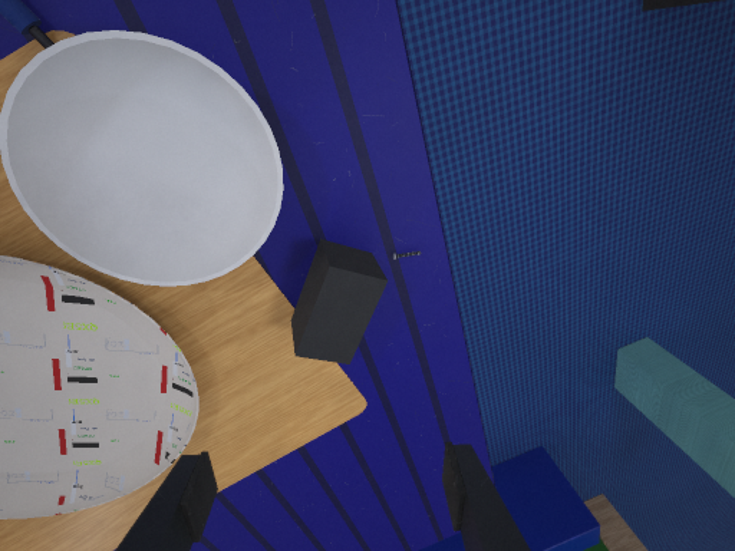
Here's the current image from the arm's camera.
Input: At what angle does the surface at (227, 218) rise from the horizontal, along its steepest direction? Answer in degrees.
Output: Approximately 42°.
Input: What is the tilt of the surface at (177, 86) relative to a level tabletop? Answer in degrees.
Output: Approximately 40°.
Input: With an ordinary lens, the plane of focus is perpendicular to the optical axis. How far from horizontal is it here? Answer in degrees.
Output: Approximately 32°.
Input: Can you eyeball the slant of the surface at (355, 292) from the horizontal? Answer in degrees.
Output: Approximately 0°.
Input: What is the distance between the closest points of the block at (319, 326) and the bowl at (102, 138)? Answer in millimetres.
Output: Approximately 43 mm.
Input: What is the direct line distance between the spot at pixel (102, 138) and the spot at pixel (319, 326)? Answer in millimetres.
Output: Approximately 173 mm.
